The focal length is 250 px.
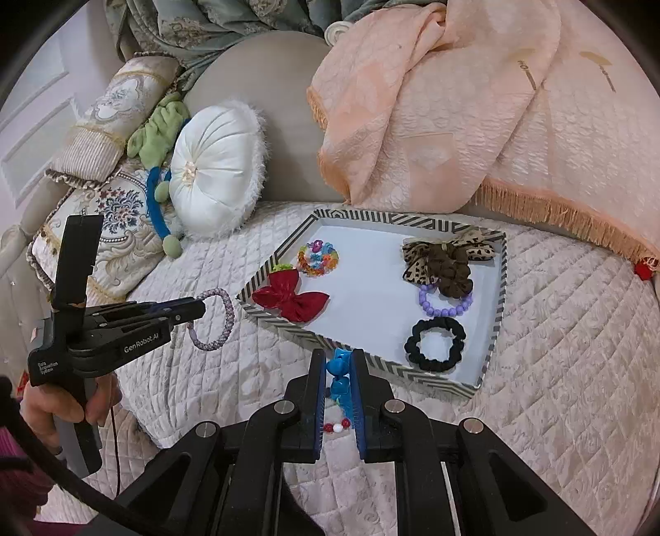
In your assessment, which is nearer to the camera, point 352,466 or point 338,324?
point 352,466

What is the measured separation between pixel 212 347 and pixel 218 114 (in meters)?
0.56

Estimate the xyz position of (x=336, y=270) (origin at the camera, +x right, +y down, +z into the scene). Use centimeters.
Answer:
(0.7, -3.2, 37.8)

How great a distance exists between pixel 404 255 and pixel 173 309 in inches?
11.18

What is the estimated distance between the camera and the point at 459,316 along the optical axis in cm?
26.7

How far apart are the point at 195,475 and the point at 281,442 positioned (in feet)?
0.09

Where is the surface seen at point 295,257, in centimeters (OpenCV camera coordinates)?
(-6.3, -6.0, 43.0)

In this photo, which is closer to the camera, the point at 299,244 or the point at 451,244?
the point at 451,244

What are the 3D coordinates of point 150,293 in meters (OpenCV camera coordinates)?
(-0.476, 0.003, 0.543)

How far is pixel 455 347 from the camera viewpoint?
0.24m

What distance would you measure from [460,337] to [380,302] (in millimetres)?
111

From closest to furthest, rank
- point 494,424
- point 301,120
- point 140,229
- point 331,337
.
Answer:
point 494,424
point 331,337
point 301,120
point 140,229

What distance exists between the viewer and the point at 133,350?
12.7cm

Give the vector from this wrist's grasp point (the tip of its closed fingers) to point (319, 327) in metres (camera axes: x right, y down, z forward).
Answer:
(-0.016, 0.007, 0.188)

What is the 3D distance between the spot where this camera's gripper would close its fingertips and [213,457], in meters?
0.08

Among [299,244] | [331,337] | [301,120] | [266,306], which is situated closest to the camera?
[331,337]

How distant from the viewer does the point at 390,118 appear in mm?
352

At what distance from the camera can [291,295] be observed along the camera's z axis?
13.43 inches

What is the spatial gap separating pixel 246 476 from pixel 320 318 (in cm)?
27.7

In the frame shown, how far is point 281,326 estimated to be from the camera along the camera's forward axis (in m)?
0.32

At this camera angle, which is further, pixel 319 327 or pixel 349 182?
pixel 349 182

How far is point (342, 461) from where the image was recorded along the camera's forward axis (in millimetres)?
201

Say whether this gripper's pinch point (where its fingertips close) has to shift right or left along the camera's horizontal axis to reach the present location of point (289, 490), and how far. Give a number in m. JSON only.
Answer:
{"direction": "left", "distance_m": 0.042}

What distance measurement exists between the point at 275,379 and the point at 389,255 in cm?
23.5

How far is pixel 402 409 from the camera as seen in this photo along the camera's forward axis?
75 mm

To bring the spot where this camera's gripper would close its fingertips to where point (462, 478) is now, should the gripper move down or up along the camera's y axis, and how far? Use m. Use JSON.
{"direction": "down", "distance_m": 0.017}

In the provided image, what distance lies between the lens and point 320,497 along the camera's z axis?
17.9 centimetres
